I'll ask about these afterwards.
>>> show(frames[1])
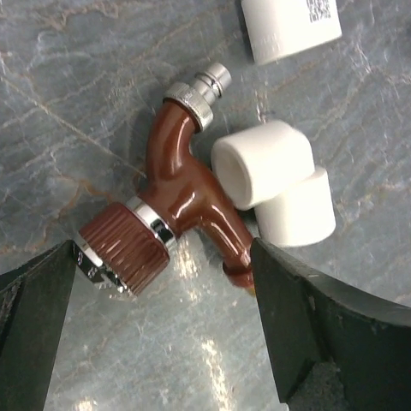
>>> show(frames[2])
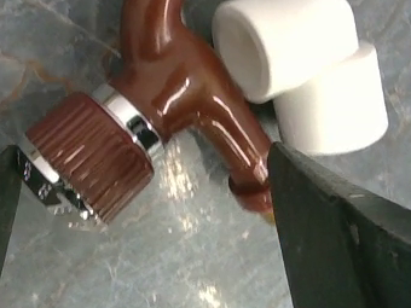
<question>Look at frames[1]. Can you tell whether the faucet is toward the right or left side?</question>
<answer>left</answer>
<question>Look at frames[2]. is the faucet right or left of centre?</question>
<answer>left</answer>
